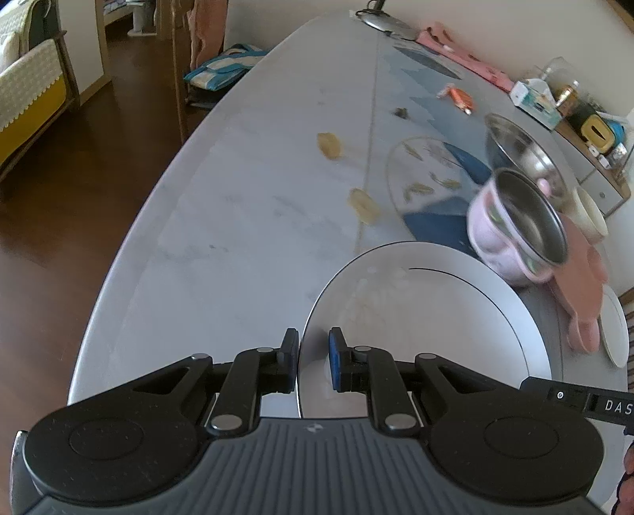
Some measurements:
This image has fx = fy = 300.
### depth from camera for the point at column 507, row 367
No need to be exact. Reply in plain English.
The camera is 186 mm from the point at column 507, row 367.

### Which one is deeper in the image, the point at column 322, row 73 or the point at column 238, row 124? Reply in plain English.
The point at column 322, row 73, it's more distant.

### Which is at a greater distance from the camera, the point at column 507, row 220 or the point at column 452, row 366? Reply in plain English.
The point at column 507, row 220 is deeper.

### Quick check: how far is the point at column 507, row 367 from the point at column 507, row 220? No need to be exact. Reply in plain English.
About 131 mm.

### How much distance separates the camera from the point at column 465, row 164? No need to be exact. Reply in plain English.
Around 387 mm.

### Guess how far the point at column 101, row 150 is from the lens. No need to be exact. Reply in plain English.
Maybe 1124 mm.

